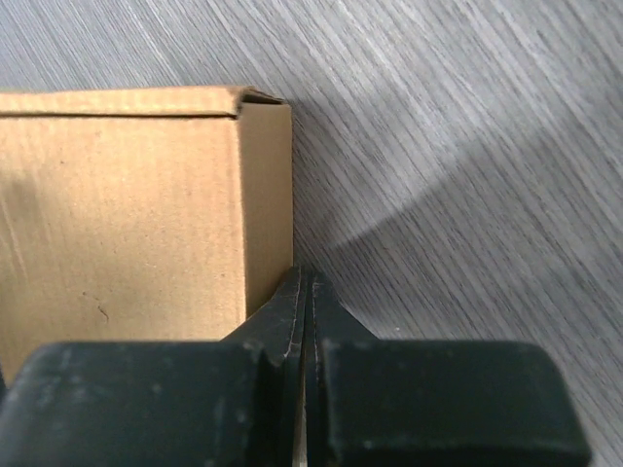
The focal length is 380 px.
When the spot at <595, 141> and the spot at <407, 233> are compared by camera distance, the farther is the spot at <407, 233>.
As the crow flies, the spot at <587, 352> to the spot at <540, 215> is 4.1 cm.
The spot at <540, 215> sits 10.3 cm from the camera.
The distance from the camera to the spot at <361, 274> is 14.0 cm.
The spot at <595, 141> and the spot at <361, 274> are 8.0 cm apart.
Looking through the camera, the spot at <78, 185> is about 10.6 cm away.
